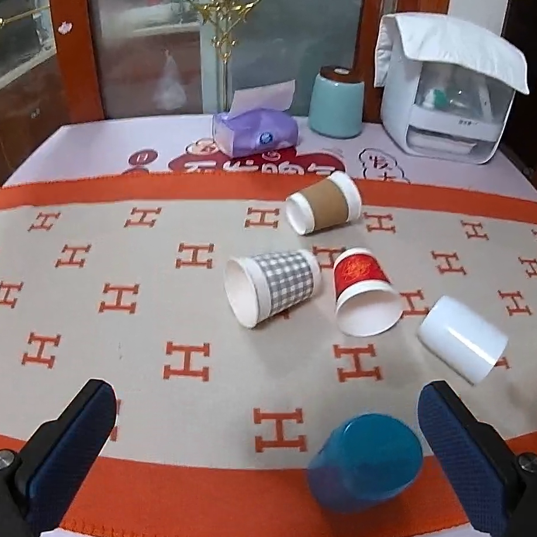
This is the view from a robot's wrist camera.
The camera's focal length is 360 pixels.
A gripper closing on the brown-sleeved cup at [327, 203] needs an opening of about 6 cm.
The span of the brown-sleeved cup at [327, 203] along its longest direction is 10 cm.
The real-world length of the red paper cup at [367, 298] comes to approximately 9 cm.
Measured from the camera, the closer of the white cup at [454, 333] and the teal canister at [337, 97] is the white cup.
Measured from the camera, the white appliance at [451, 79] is 54 cm away.
